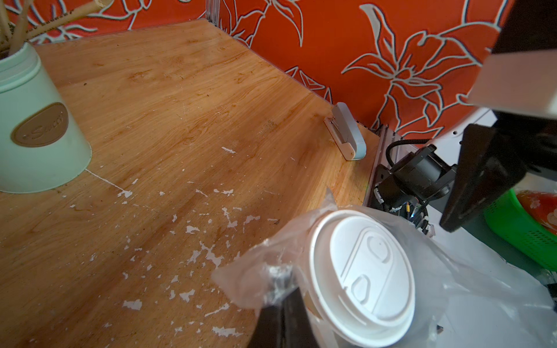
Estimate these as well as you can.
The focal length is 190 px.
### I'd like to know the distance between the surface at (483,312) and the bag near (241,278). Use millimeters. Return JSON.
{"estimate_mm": 551}

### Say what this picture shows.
A white-lidded cup in a clear plastic bag is near a dark gripper, beside a worn wooden tabletop with a pale green container on it.

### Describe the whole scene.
A wooden surface with many chipped, pale marks fills much of the view, with a pale green container holding stick-like items at the left. In the foreground, a cup with a white lid sits in a translucent plastic bag near dark gripper parts. Behind the table is an orange-red surface with white floral line drawings, and part of a green container shows at the right.

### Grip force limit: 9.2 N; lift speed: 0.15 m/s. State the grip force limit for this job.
The grip force limit is 9.2 N.

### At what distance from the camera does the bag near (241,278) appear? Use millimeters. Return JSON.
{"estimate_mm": 81}

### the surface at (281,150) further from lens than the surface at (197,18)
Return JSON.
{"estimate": false}

